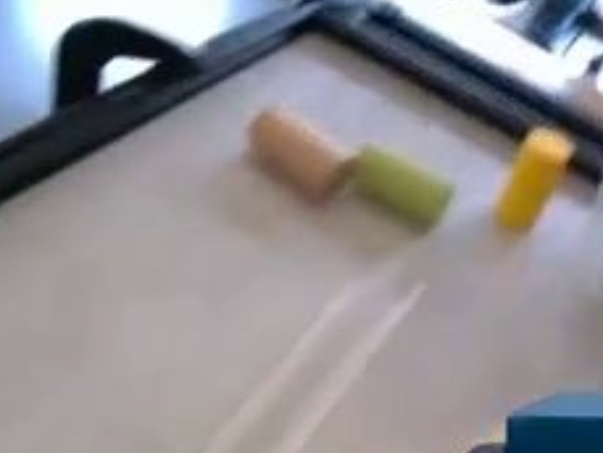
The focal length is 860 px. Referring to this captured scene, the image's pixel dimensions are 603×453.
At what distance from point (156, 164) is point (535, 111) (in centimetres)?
30.6

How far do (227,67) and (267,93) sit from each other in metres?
0.029

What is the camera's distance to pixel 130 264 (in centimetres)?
45.9

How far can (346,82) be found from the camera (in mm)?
647

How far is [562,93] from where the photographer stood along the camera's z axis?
689mm

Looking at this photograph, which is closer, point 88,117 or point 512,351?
point 512,351

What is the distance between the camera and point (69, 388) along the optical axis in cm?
39.3

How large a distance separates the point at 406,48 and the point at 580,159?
163 mm

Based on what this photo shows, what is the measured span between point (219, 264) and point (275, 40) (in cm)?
23.8

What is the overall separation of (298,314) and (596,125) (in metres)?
0.334

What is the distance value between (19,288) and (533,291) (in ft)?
0.913

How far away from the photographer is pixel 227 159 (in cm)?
54.3

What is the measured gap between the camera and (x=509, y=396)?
17.40 inches

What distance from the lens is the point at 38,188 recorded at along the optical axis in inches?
19.20

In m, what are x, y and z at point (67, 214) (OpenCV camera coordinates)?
(-0.113, -0.004, 0.476)

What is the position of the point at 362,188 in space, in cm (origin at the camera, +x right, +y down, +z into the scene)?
(3.9, -2.4, 54.6)

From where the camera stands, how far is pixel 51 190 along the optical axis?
19.20 inches

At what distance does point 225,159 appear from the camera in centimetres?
54.3

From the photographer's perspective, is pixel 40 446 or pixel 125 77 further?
pixel 125 77

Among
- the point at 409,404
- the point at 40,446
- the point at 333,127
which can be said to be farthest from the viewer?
the point at 333,127

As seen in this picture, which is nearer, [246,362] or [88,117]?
[246,362]

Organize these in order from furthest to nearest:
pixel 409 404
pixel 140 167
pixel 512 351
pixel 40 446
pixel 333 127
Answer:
pixel 333 127 > pixel 140 167 > pixel 512 351 > pixel 409 404 > pixel 40 446

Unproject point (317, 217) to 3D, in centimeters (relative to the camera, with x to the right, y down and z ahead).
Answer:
(1.1, -0.5, 52.1)
